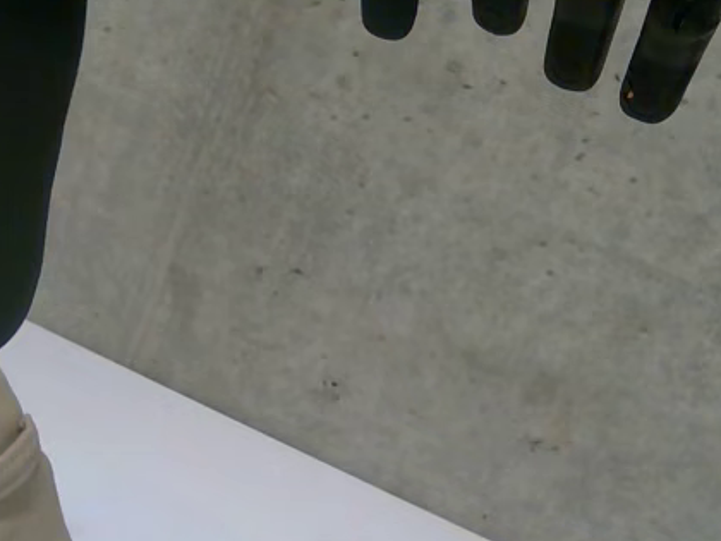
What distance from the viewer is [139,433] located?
0.617 meters

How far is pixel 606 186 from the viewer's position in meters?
0.609

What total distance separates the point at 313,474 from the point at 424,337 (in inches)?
6.77

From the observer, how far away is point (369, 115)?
2.110 ft

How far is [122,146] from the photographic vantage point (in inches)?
27.27

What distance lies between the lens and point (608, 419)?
0.630m

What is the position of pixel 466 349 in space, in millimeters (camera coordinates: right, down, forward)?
(101, 76, 649)

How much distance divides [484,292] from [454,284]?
0.099ft

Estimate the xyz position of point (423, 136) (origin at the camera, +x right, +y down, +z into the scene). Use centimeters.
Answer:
(5.9, -12.6, 63.6)

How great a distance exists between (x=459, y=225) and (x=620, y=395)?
21.8 centimetres

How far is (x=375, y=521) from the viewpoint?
2.055 feet

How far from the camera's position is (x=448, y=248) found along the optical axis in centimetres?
64.1

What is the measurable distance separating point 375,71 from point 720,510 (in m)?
0.521

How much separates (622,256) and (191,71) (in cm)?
45.0

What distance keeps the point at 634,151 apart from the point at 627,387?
21.6 cm

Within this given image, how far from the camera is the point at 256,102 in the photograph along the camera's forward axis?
662 mm

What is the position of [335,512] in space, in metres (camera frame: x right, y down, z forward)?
(-0.023, 0.223, 0.621)

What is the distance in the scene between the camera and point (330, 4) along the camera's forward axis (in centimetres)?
64.0
